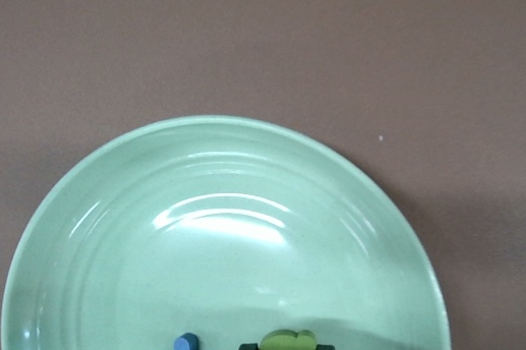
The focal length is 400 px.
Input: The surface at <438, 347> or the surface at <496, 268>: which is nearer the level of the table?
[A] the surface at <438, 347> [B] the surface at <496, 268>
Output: [B] the surface at <496, 268>
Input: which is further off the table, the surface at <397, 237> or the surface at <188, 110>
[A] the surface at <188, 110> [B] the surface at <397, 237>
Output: [B] the surface at <397, 237>
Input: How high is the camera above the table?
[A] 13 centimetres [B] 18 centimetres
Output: [B] 18 centimetres
